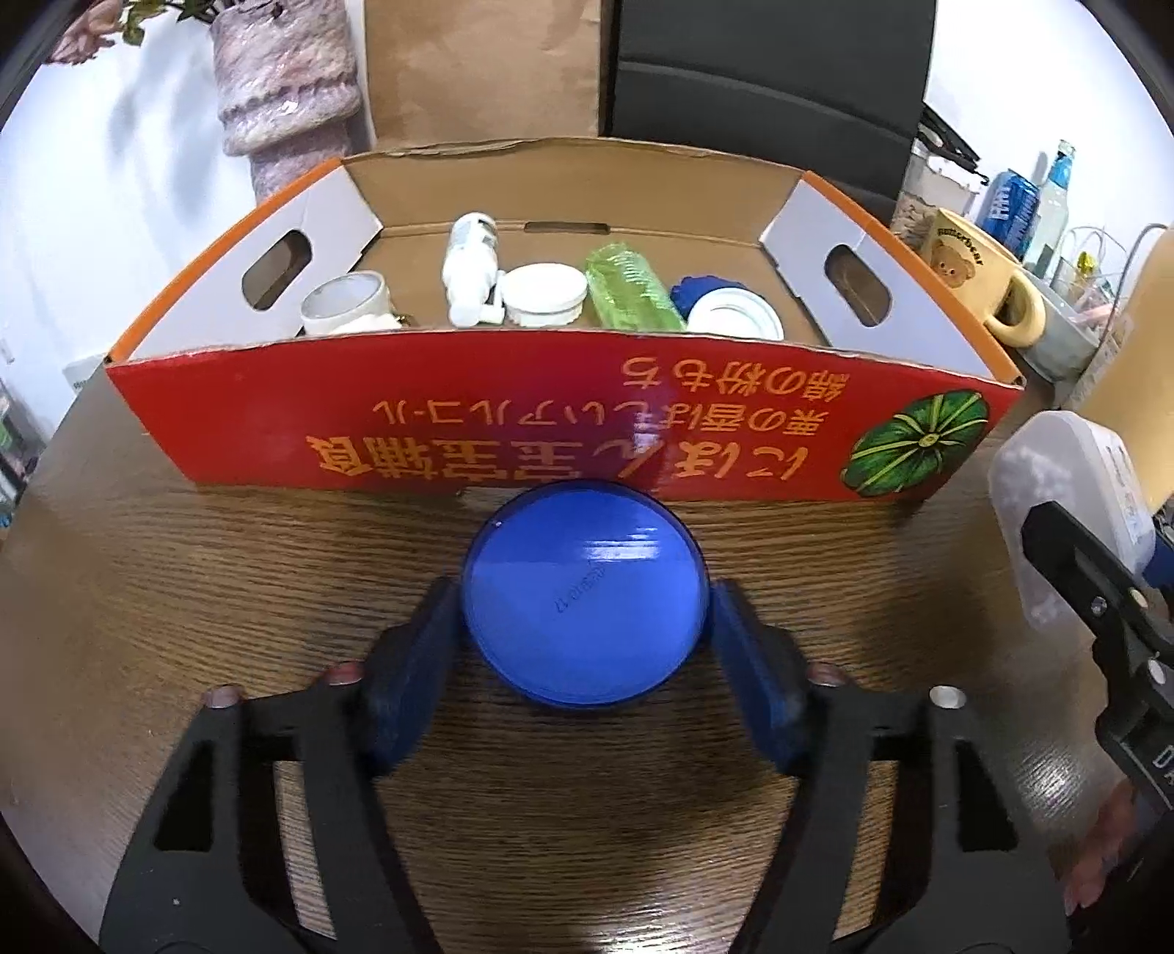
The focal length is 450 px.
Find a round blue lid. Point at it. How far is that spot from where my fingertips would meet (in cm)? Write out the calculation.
Where the fingertips would meet: pixel (582, 583), depth ≈ 13.1 cm
Round blue lid: pixel (585, 599), depth ≈ 11.2 cm
Ahead = object depth − fingertip depth = 11.2 − 13.1 = -1.9 cm
Right of the fingertips ≈ 0.1 cm
Down from the fingertips ≈ -0.1 cm
Total distance = √(ahead² + right² + down²) = √((-1.9)² + 0.1² + (-0.1)²) = 1.9 cm
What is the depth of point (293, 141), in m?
0.239
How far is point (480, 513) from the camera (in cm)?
14.4
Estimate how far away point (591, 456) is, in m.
0.126
